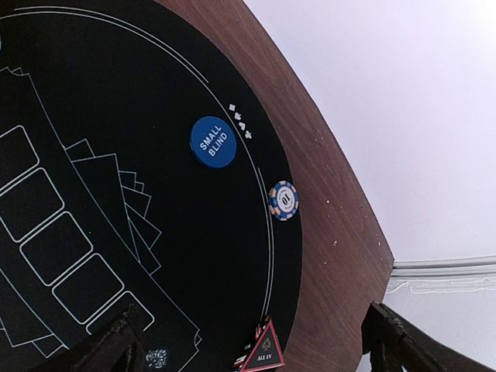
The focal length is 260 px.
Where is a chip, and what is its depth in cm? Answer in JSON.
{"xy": [283, 195], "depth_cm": 27.7}
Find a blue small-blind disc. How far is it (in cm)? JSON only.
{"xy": [212, 139], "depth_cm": 23.3}
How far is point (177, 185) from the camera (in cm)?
20.7
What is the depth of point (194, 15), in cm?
24.7
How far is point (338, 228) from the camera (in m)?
0.355
